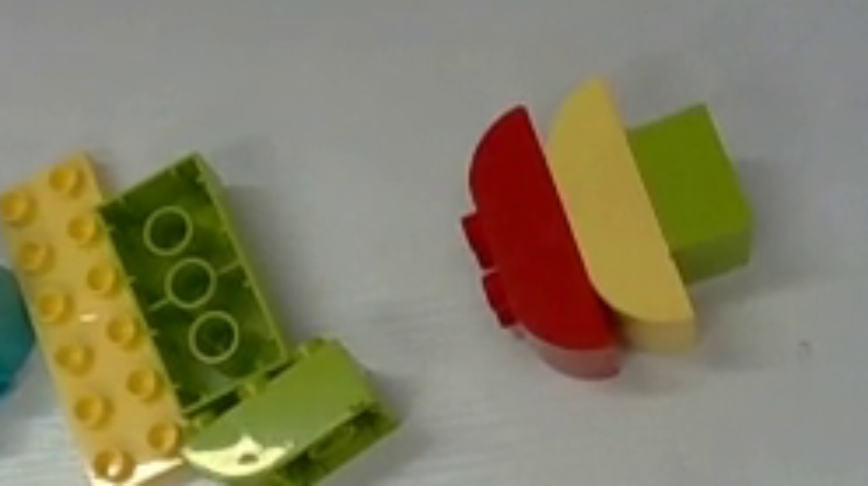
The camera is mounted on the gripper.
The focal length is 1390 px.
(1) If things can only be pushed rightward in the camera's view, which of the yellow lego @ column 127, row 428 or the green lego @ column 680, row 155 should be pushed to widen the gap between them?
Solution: The green lego
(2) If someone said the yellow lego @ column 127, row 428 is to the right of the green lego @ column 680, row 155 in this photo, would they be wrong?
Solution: Yes
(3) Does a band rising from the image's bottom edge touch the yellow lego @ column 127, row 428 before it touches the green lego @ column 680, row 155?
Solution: Yes
